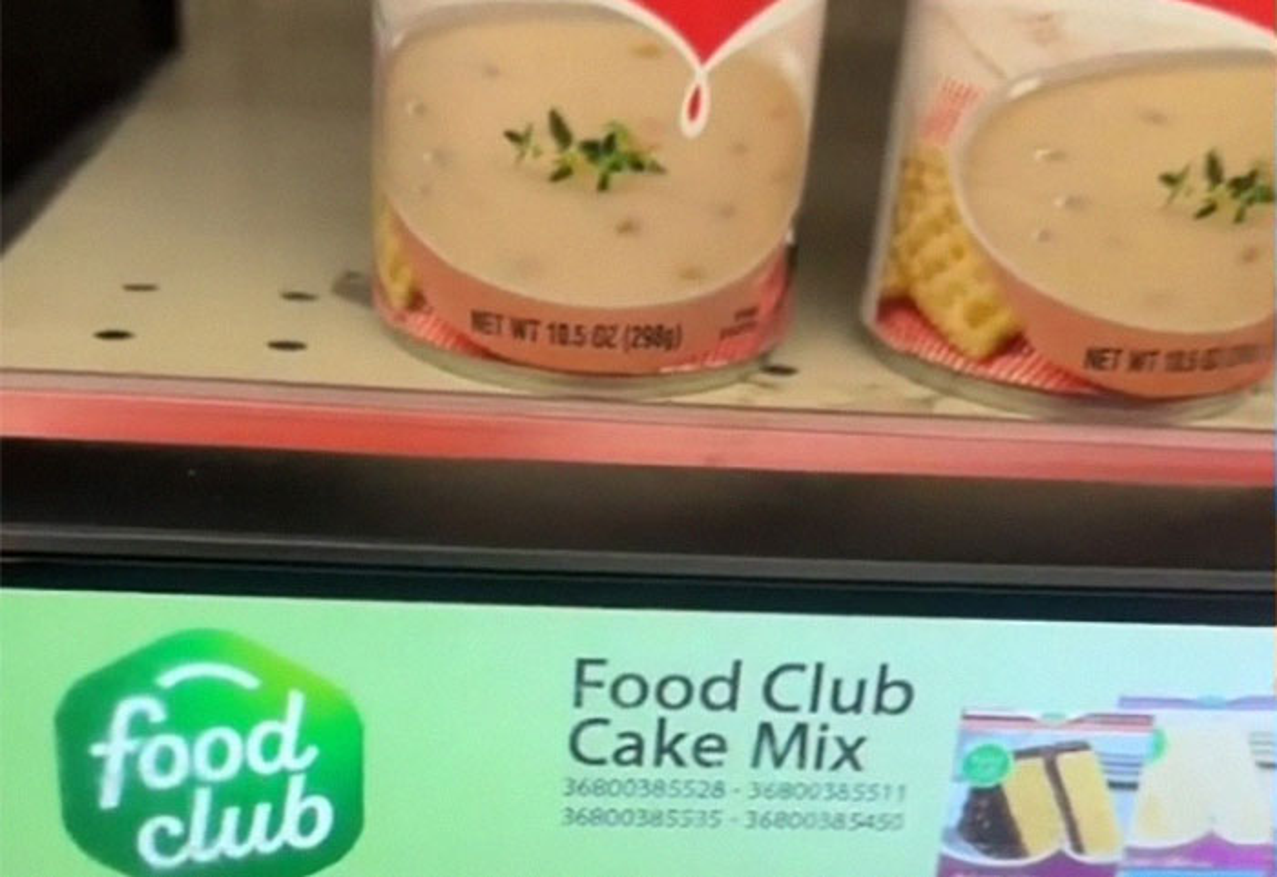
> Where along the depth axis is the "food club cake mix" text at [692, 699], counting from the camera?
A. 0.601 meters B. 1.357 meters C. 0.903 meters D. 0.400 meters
D.
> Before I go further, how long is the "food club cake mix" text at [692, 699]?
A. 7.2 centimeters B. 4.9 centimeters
B.
